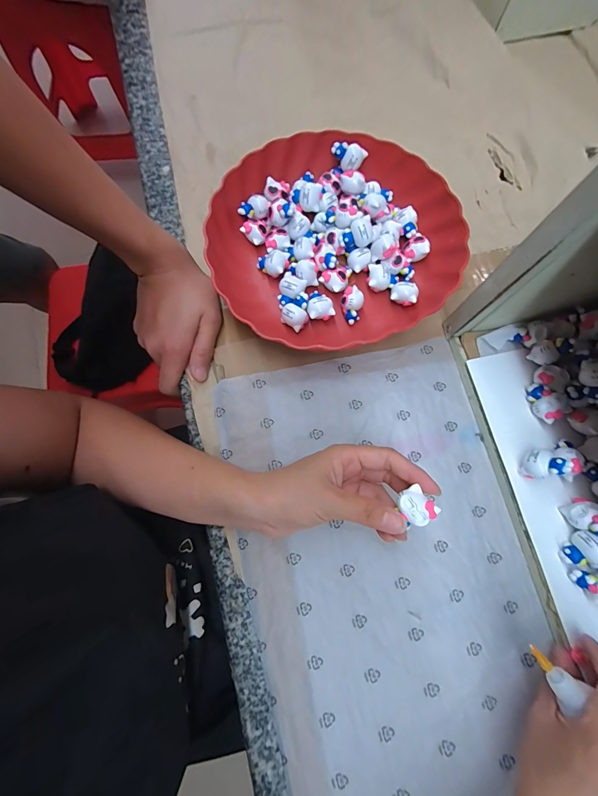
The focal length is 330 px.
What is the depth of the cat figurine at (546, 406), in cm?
28.9
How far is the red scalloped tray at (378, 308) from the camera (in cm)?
33.3
